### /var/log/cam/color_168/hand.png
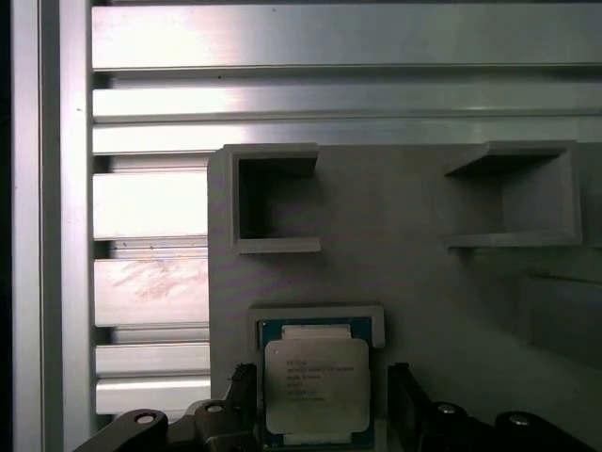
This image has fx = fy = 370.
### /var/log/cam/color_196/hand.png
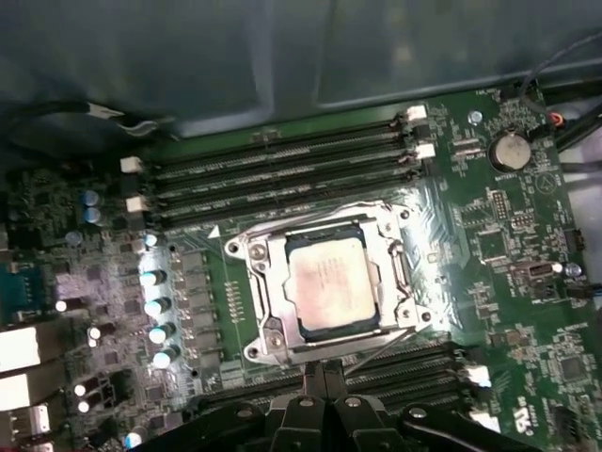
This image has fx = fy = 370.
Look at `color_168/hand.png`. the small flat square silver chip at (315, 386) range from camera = 15.1 cm.
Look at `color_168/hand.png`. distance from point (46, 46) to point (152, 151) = 7.1 cm.
